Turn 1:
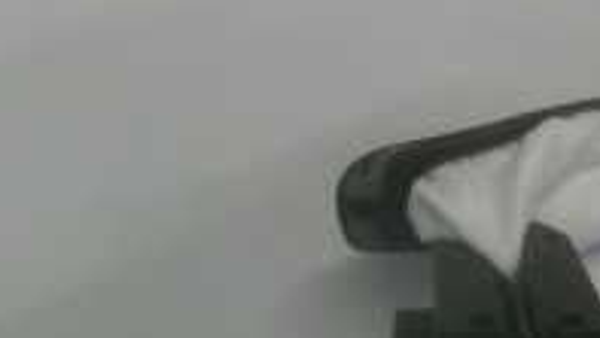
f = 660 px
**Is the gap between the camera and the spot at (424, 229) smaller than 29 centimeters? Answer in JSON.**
{"result": true}

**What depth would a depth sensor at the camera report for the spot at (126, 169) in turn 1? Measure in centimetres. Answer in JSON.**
{"result_cm": 16.6}

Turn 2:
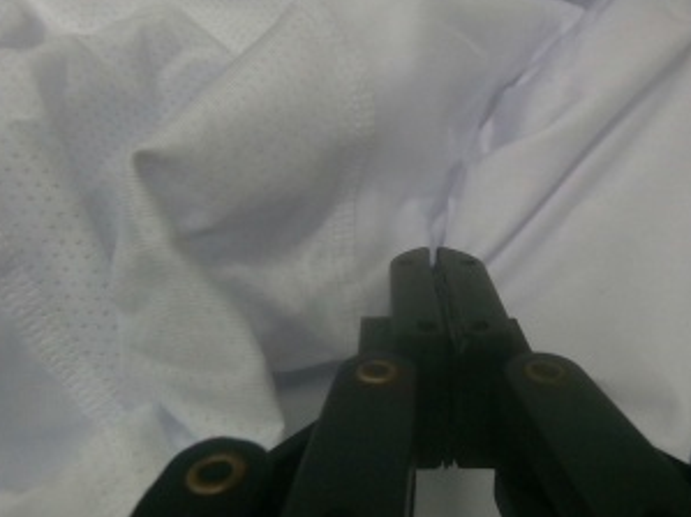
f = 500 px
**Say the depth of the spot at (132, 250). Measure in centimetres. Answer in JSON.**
{"result_cm": 7.8}

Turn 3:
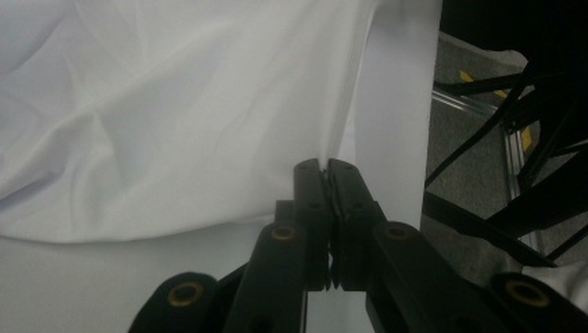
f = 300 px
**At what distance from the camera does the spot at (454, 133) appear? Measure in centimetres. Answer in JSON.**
{"result_cm": 112.2}

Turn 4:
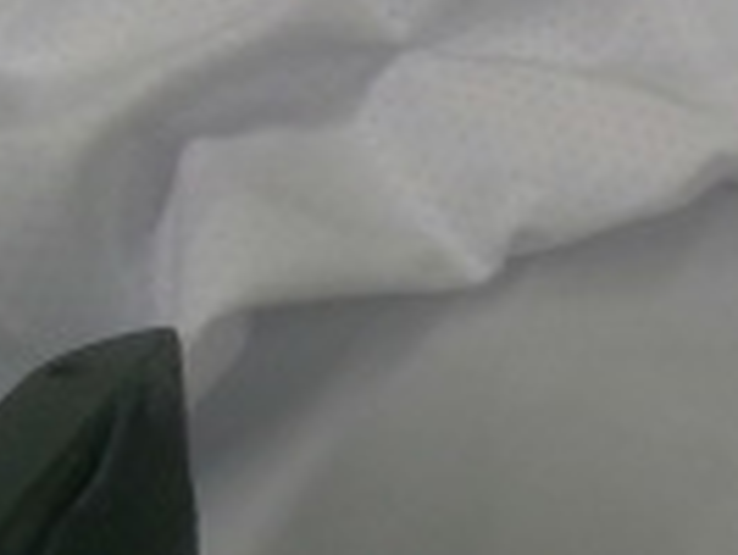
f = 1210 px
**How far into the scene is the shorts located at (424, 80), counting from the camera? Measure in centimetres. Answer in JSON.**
{"result_cm": 15.6}

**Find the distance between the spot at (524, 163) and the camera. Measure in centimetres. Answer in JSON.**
{"result_cm": 14.9}

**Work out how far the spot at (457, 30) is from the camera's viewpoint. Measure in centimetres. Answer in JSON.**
{"result_cm": 16.4}

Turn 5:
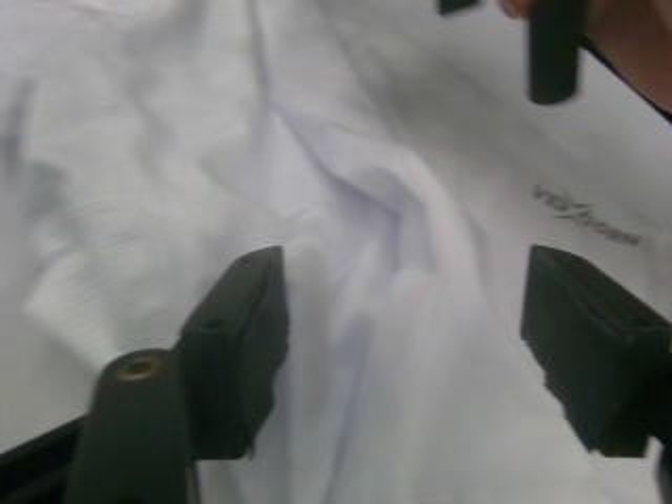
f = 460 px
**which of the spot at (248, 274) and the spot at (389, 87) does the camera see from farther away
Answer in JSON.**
{"result": "spot at (389, 87)"}

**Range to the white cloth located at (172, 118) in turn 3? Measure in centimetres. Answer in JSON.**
{"result_cm": 12.8}

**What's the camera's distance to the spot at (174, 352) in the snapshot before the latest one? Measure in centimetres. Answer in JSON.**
{"result_cm": 9.7}

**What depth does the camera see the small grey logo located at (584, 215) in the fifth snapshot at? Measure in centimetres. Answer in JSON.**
{"result_cm": 24.6}

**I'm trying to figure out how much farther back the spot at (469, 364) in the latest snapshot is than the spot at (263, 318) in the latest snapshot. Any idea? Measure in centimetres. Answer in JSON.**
{"result_cm": 9.7}

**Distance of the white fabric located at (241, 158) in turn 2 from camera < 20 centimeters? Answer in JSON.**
{"result": true}

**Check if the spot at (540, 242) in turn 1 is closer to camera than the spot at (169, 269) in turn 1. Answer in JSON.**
{"result": true}

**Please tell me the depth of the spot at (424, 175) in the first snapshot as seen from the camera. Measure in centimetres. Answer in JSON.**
{"result_cm": 12.3}

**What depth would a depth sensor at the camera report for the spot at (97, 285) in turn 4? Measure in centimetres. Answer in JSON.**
{"result_cm": 14.2}

